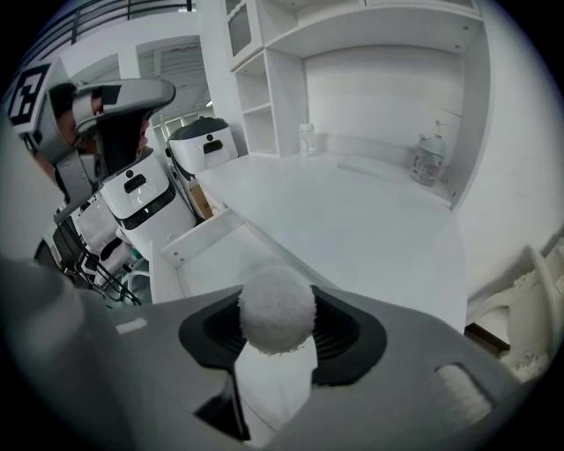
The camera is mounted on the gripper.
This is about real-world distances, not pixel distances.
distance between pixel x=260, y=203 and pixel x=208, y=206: 70.7 cm
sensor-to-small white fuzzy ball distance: 7.8 cm
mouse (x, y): not found
